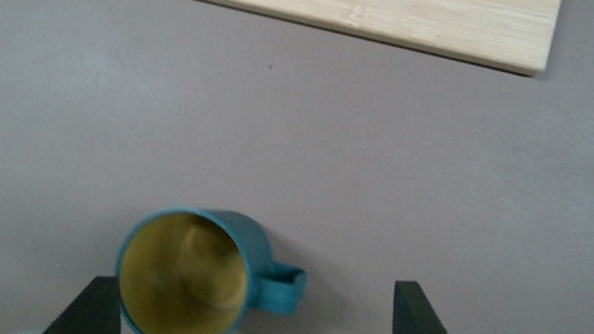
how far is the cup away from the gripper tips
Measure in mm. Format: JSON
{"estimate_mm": 212}
